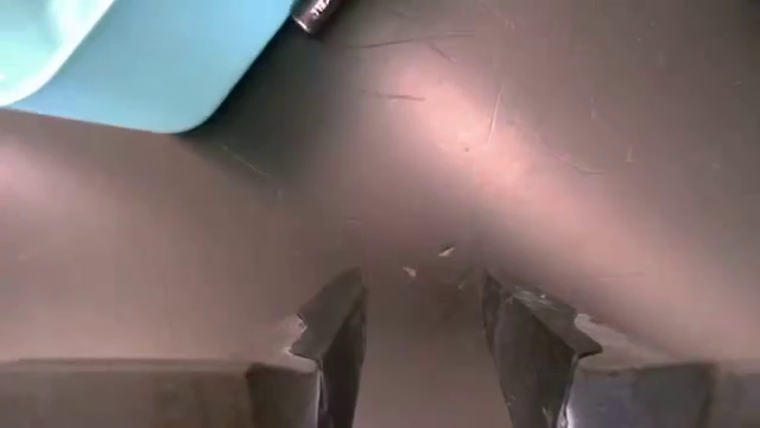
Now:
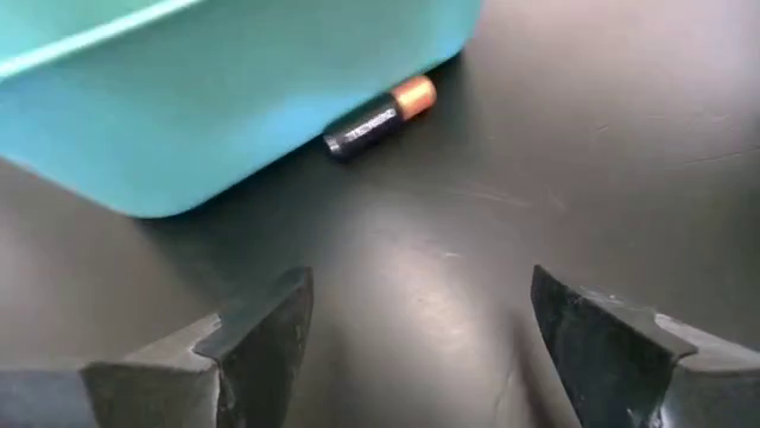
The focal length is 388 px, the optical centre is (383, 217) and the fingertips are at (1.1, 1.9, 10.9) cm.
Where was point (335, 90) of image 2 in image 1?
out of view
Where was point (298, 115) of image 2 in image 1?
[259, 8]
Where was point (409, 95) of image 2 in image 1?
out of view
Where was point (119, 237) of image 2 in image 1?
[167, 152]
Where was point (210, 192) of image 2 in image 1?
[221, 95]
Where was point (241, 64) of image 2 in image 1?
out of view
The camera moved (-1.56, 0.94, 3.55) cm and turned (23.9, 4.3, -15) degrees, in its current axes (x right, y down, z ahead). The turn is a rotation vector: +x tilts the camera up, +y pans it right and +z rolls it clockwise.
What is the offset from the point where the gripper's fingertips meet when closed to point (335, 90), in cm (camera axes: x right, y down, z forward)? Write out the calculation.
In image 1: out of view, so can't triangulate
Estimated depth ≈ 14.1 cm
Right of the camera = (x - centre x) * depth / focal length = (335 - 383) * 14.1 / 388 = -1.7 cm
Down from the camera = (y - centre y) * depth / focal length = (90 - 217) * 14.1 / 388 = -4.6 cm
From the fingertips = (right, down, depth) - fingertips = (-1.7, -4.6, 14.1) - (1.1, 1.9, 10.9) = (-2.8, -6.5, 3.2) cm
Between the fingers? no
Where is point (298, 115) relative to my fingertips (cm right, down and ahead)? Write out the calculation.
In image 1: (259, 8)
Lens distortion: small
With the camera's turn undone = (259, 8) rotated by (-23.9, -4.3, 15) degrees = (277, 159)
Shift in y = 159 - 115 = 44 px
Pixels from centre = 159 - 217 = -58 px
Depth = (focal length * move down - pixels from centre * move ahead) / shift = (388 * 0.94 - (-58) * 3.55) / 44 = (364.72 - (-205.9)) / 44 = 570.62 / 44 = 13.0 cm
Right of the camera = (x - centre x) * depth / focal length = (298 - 383) * 13.0 / 388 = -2.8 cm
Down from the camera = (y - centre y) * depth / focal length = (115 - 217) * 13.0 / 388 = -3.4 cm
From the fingertips = (right, down, depth) - fingertips = (-2.8, -3.4, 13.0) - (1.1, 1.9, 10.9) = (-3.9, -5.3, 2.1) cm
Between the fingers? no
